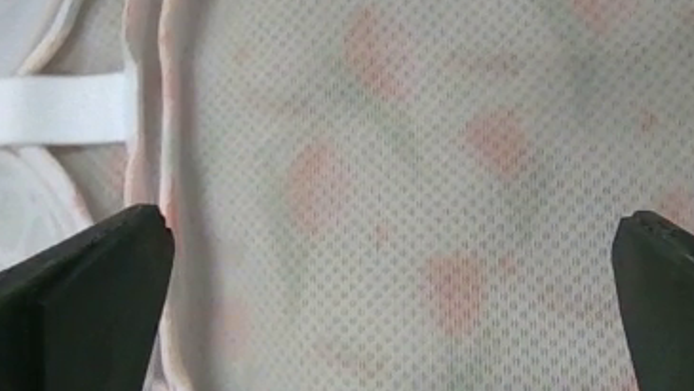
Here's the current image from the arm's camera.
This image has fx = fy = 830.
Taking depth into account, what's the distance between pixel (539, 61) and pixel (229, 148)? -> ~10.2 centimeters
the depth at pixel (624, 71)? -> ~22.4 centimeters
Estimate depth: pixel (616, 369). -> ~22.0 centimeters
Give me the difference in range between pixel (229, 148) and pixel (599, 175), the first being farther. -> ~4.3 centimeters
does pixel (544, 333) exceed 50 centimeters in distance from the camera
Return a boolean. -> false
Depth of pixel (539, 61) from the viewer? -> ~23.4 centimeters
